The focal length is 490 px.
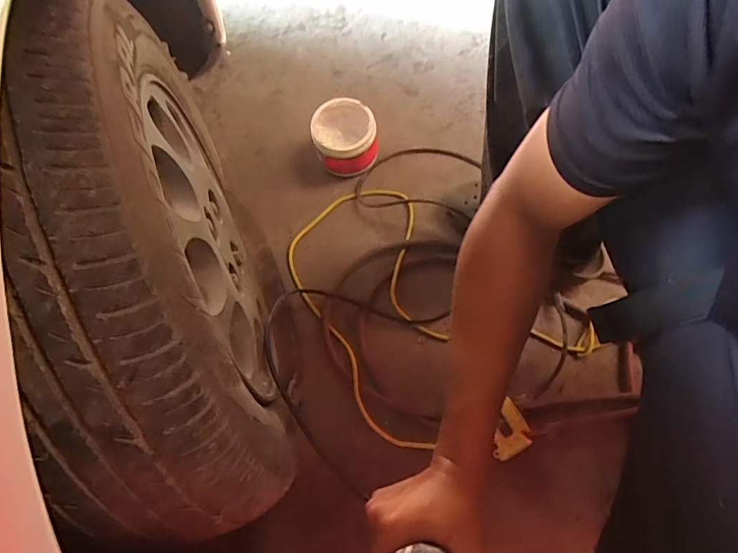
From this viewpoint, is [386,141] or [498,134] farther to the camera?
[386,141]

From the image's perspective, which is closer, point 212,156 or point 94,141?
point 94,141

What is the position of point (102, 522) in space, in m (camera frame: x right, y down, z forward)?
(-0.194, 0.179, 0.363)

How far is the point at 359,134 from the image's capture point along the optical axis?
0.85 m

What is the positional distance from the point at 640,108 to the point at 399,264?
518 millimetres

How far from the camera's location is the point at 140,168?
0.34 metres

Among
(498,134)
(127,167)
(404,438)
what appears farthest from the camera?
(404,438)

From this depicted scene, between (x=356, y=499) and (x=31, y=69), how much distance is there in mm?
588

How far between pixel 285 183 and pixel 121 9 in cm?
42.1

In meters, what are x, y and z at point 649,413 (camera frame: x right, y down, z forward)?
(0.220, 0.108, 0.378)

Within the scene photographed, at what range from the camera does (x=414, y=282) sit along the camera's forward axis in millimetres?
763

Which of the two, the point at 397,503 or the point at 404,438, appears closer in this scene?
the point at 397,503

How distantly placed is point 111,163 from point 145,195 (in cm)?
2.9

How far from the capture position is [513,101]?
1.723 ft

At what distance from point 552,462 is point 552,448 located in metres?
0.02

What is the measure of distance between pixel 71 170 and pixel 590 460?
67.6 cm

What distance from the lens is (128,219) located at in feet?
1.05

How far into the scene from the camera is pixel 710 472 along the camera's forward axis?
35.2cm

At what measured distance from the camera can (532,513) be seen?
0.64m

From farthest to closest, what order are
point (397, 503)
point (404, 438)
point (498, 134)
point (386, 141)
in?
point (386, 141) → point (404, 438) → point (498, 134) → point (397, 503)

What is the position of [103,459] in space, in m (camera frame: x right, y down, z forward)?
(-0.176, 0.122, 0.330)

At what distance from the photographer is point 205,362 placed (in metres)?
0.35

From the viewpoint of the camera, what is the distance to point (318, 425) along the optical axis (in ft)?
2.30
